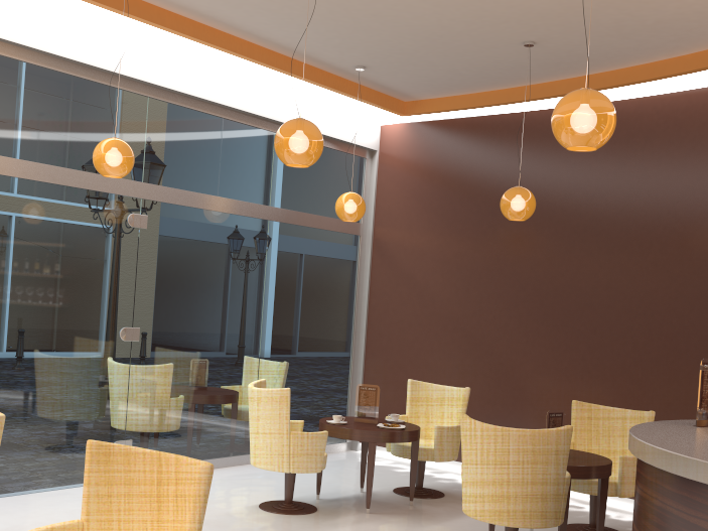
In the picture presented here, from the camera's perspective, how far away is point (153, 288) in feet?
26.2

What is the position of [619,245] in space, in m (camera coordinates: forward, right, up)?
(8.45, 2.49, 0.19)

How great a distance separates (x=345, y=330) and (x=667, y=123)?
4088 mm

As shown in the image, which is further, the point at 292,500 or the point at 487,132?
the point at 487,132

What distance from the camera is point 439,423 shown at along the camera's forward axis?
8.46 meters

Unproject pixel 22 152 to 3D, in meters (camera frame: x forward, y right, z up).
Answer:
(6.96, -2.59, 0.88)

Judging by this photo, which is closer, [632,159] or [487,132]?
[632,159]

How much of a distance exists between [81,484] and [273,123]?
4.01 m

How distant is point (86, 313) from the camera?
7.44m

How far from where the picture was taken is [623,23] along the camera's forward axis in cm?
703

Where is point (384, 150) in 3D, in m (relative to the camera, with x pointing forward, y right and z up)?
(10.43, 0.35, 1.33)

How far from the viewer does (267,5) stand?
713 cm

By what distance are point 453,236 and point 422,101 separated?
154 cm

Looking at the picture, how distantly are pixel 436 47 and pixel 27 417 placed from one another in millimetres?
4663

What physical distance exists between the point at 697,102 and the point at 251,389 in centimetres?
463

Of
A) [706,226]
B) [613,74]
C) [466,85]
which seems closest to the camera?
[706,226]

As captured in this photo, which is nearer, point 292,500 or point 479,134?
point 292,500

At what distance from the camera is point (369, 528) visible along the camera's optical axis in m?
6.73

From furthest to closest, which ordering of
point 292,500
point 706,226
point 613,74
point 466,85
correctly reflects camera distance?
point 466,85, point 613,74, point 706,226, point 292,500

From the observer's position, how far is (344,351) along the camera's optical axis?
10.2 meters

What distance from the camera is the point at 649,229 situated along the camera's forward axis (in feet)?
27.0

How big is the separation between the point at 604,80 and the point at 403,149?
8.52 ft

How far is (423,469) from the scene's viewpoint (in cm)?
816
